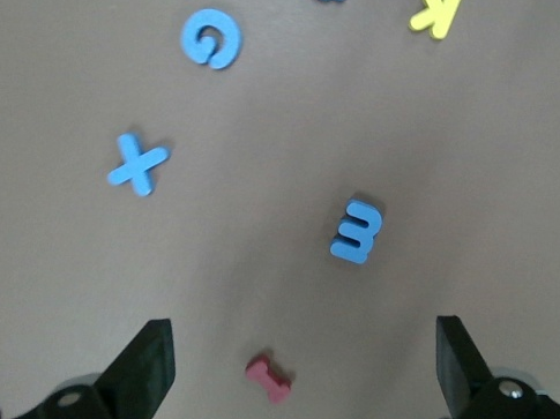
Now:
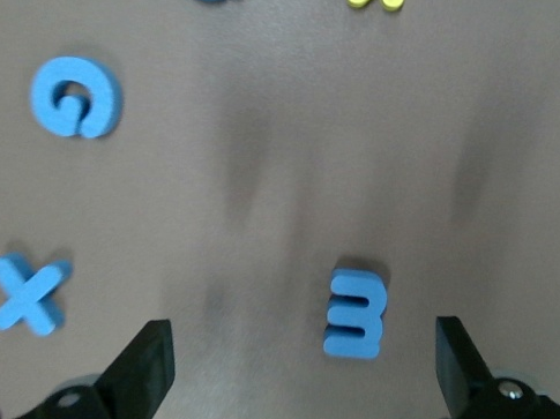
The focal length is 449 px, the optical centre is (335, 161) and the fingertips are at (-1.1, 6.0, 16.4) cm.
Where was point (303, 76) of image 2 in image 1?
[364, 65]
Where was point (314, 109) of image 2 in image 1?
[366, 89]
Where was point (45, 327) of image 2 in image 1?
[144, 190]
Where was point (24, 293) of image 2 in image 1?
[137, 163]
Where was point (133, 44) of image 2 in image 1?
[260, 13]
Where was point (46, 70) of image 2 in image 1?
[199, 16]
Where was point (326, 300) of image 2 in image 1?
[340, 218]
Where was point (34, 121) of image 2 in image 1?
[179, 47]
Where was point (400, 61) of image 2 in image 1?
[431, 73]
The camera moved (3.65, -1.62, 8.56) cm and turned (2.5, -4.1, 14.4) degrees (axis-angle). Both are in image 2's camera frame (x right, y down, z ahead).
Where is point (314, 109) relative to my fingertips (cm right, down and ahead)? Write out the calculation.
Match in image 1: (366, 89)
Lens distortion: small
Without the rotation = (366, 89) rotated by (-2.5, 4.1, -14.4) degrees = (381, 99)
Shift in x = 381 − 314 = 67 px
Pixels from centre = 381 − 335 = 46 px
Depth = (focal length × move right − pixels from centre × move ahead) ÷ shift = (449 × 3.65 − 46 × 8.56) ÷ 67 = (1638.85 − 393.76) ÷ 67 = 1245.09 ÷ 67 = 18.6 cm
Right of the camera = (x − centre x) × depth ÷ focal length = (314 − 335) × 18.6 ÷ 449 = -0.9 cm
Down from the camera = (y − centre y) × depth ÷ focal length = (109 − 161) × 18.6 ÷ 449 = -2.2 cm
From the fingertips = (right, down, depth) − fingertips = (-0.9, -2.2, 18.6) − (-1.1, 6.0, 16.4) = (0.2, -8.2, 2.2) cm
Would closing now pinch that exact spot? no
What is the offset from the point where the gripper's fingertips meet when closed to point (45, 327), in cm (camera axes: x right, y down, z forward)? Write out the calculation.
Match in image 1: (144, 190)
Lens distortion: small
Without the rotation = (144, 190) rotated by (-2.5, 4.1, -14.4) degrees = (195, 250)
Shift in x = 195 − 45 = 150 px
Pixels from centre = 195 − 335 = -140 px
Depth = (focal length × move right − pixels from centre × move ahead) ÷ shift = (449 × 3.65 − (-140) × 8.56) ÷ 150 = (1638.85 − (-1198.4)) ÷ 150 = 2837.25 ÷ 150 = 18.9 cm
Right of the camera ≈ -12.4 cm
Down from the camera ≈ 7.1 cm
From the fingertips = (right, down, depth) − fingertips = (-12.4, 7.1, 18.9) − (-1.1, 6.0, 16.4) = (-11.3, 1.1, 2.5) cm
Would closing now pinch that exact spot? no
